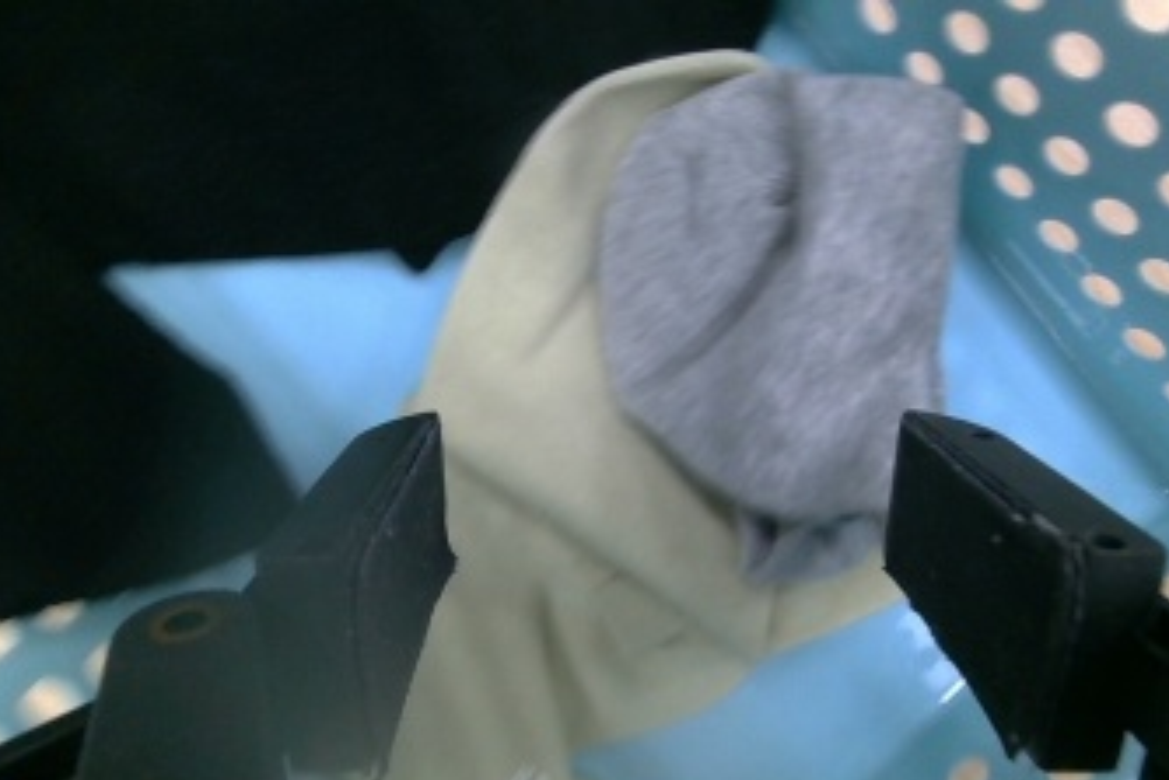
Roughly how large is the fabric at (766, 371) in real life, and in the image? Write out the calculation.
Actual size ≈ 9.8 cm
Edge pixels: (748, 567), (794, 76)
Apparent size = sqrt((794 - 748)^2 + (567 - 76)^2) = 493 px
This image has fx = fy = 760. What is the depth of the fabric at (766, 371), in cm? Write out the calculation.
Depth = focal length * actual size / apparent size = 760 * 9.8 / 493 = 15.1 cm
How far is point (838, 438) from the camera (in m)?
0.138
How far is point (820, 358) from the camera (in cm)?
13.8
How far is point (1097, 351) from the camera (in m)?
0.175
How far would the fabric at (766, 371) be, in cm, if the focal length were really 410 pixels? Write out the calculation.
Depth = focal length * actual size / apparent size = 410 * 9.8 / 493 = 8.2 cm
